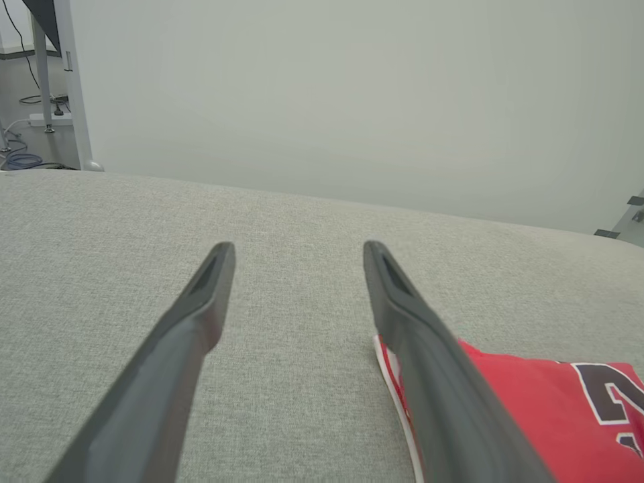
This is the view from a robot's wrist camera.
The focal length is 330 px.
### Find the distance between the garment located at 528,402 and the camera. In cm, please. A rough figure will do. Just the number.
24

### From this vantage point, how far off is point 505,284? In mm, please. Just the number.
367

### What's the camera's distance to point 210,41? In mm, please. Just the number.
539

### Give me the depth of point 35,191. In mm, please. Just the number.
338

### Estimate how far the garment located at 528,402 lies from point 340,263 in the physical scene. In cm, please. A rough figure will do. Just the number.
18

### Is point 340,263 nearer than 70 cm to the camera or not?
Yes.

